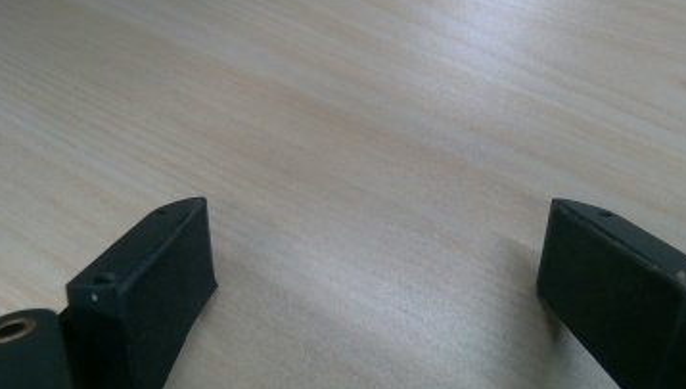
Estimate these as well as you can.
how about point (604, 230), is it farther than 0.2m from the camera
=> no
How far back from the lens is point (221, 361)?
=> 0.094m
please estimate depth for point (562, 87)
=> 0.133m
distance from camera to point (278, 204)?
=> 0.113m
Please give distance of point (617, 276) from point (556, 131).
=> 0.068m
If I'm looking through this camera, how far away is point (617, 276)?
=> 0.069m
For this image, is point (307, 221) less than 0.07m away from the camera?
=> no
